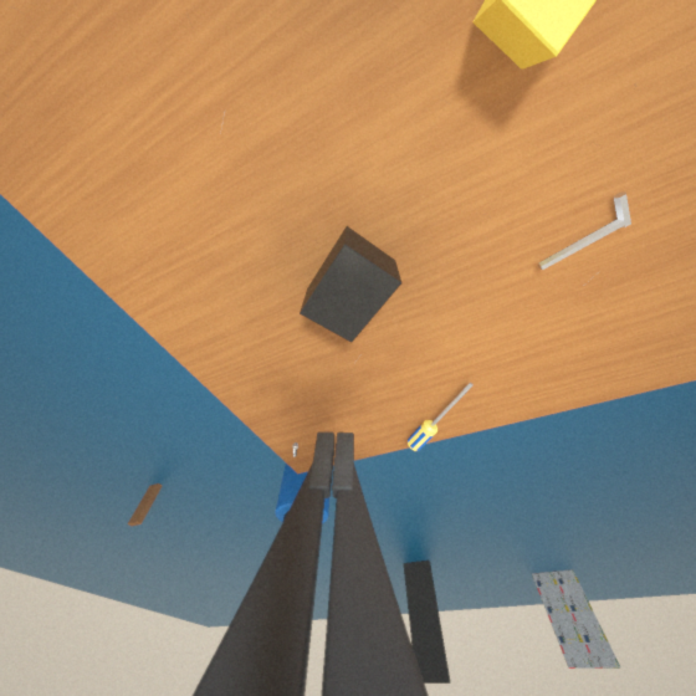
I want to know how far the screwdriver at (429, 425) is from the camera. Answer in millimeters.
roughly 336 millimeters
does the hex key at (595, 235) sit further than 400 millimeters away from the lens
no
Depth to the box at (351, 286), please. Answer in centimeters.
roughly 19.6 centimeters
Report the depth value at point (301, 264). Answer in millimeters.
roughly 234 millimeters
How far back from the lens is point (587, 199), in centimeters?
roughly 20.0 centimeters
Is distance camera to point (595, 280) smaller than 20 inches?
yes
